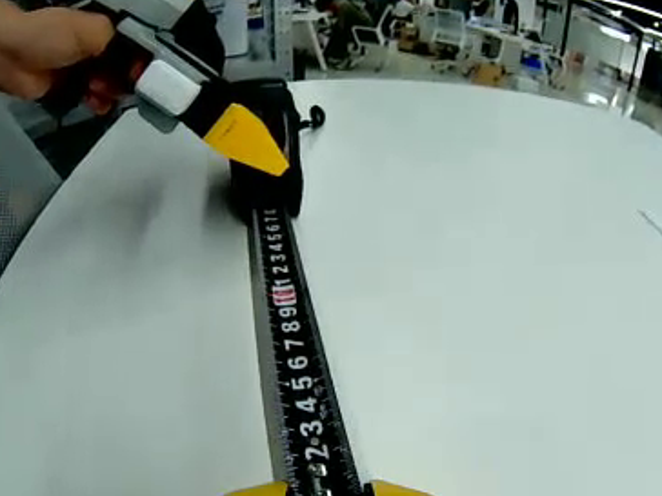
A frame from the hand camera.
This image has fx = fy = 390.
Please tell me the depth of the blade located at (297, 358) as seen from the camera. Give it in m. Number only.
0.146
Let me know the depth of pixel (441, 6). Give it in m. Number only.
4.419
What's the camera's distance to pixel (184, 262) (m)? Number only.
0.218
